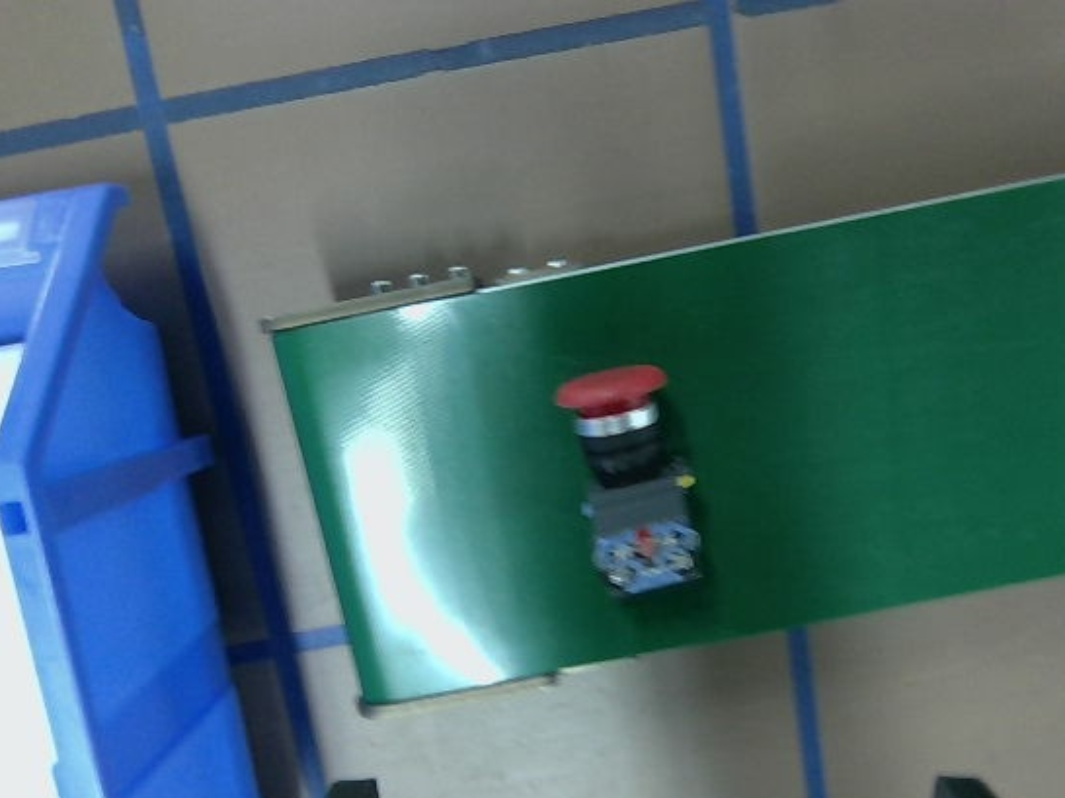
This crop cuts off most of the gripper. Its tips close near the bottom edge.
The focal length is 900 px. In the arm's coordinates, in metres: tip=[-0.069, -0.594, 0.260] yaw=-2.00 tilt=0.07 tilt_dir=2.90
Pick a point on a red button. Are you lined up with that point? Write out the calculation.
Red button: pixel (613, 391)
Going straight down, the gripper lands at: (621, 545)
Gap right in the picture ≈ -0.003 m
Gap up in the picture ≈ 0.057 m
Picture right, in the arm's axes = (cos(yaw), sin(yaw)) = (cos(-2.00), sin(-2.00)) = (-0.416, -0.909)
Picture up, in the arm's axes = (-sin(yaw), cos(yaw)) = (0.909, -0.416)
Move = gap right · picture right + gap up · picture up = -0.003 · (-0.416, -0.909) + 0.057 · (0.909, -0.416) = (0.053, -0.021) m
Goal = tip + move = (-0.069, -0.594) + (0.053, -0.021) = (-0.016, -0.615) m
Length of the move = √(0.053² + (-0.021)²) = 0.057 m
Lined up (within 0.02 m)? 0.057 ≥ 0.02, so no
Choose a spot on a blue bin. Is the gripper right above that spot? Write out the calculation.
Blue bin: pixel (92, 463)
Going straight down, the gripper lands at: (621, 545)
Gap right in the picture ≈ -0.185 m
Gap up in the picture ≈ 0.033 m
Picture right, in the arm's axes = (cos(yaw), sin(yaw)) = (cos(-2.00), sin(-2.00)) = (-0.416, -0.909)
Picture up, in the arm's axes = (-sin(yaw), cos(yaw)) = (0.909, -0.416)
Move = gap right · picture right + gap up · picture up = -0.185 · (-0.416, -0.909) + 0.033 · (0.909, -0.416) = (0.107, 0.154) m
Goal = tip + move = (-0.069, -0.594) + (0.107, 0.154) = (0.038, -0.440) m
Length of the move = √(0.107² + 0.154²) = 0.188 m
Lined up (within 0.02 m)? 0.188 ≥ 0.02, so no
